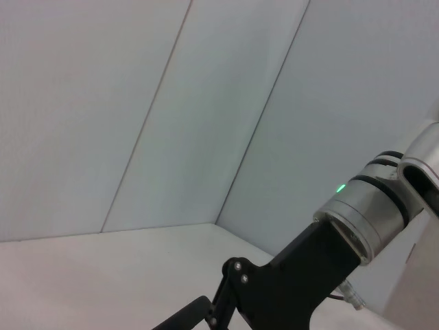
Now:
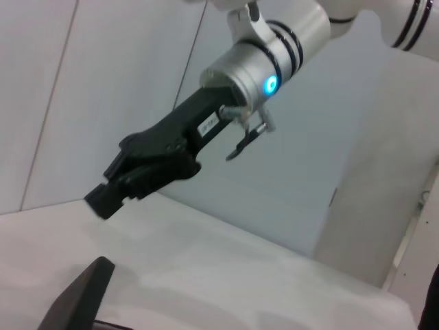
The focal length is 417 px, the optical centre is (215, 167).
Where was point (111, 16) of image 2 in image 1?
[202, 57]
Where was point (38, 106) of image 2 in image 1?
[130, 135]
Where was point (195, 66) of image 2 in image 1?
[273, 108]
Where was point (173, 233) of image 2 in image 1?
hidden
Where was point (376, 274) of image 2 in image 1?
out of view
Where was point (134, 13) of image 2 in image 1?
[222, 55]
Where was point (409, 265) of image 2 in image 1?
out of view
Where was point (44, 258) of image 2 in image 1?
[121, 280]
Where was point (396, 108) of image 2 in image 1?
out of view
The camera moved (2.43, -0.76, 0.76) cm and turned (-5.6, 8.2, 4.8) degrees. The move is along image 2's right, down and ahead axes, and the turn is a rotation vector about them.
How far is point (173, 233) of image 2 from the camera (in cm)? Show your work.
In image 1: hidden, so can't triangulate
Depth by eye ≈ 73.8 cm
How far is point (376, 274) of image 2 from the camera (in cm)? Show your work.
In image 1: out of view, so can't triangulate
Depth by eye ≈ 194.6 cm
